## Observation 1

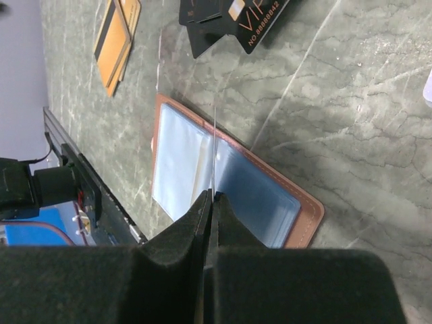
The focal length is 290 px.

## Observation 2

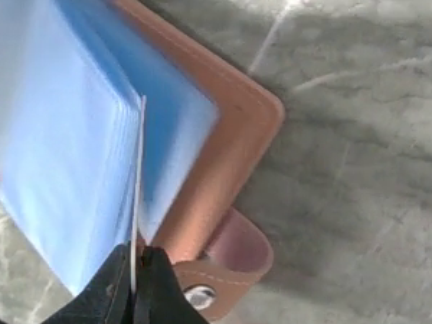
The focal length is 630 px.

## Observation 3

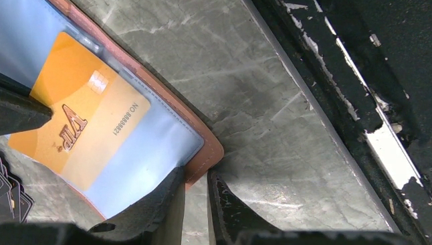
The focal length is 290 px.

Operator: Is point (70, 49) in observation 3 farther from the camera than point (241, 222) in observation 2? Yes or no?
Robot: No.
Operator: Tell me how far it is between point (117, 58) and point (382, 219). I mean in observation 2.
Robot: 8.1 centimeters.
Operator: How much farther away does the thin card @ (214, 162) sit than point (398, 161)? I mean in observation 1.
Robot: 8.0 centimeters.
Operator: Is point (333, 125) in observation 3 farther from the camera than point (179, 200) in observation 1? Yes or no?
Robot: No.
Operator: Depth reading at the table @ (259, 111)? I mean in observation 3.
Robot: 13.1 centimeters.
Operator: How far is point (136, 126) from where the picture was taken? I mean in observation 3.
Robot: 15.0 centimeters.
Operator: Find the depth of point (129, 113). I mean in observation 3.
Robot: 14.9 centimeters.
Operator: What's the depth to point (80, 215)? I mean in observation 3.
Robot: 19.9 centimeters.
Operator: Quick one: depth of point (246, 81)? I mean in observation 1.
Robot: 17.2 centimeters.
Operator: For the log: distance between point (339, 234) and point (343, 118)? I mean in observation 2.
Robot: 3.4 centimeters.
